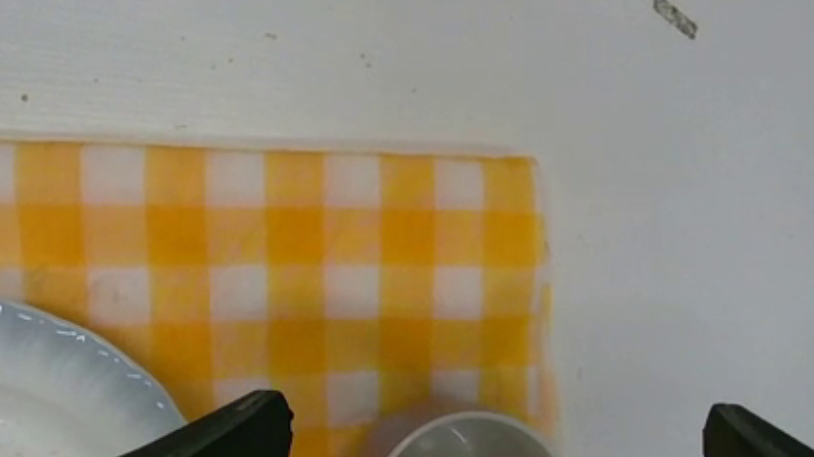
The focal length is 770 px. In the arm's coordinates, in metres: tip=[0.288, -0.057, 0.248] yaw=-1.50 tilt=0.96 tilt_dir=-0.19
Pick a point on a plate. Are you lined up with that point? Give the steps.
Plate: pixel (16, 399)
Spot straight below the gripper: (349, 376)
Error right in the image ≈ -0.133 m
Error up in the image ≈ -0.008 m
Image right, in the arm's axes = (cos(yaw), sin(yaw)) = (cos(-1.50), sin(-1.50)) = (0.071, -0.997)
Image up, in the arm's axes = (-sin(yaw), cos(yaw)) = (0.997, 0.071)
Move = error right × image right + error up × image up = -0.133 × (0.071, -0.997) + (-0.008) × (0.997, 0.071) = (-0.017, 0.132) m
Target = tip + move = (0.288, -0.057) + (-0.017, 0.132) = (0.271, 0.075) m
Length of the move = √((-0.017)² + 0.132²) = 0.133 m
Lined up (within 0.02 m)? 0.133 ≥ 0.02, so no
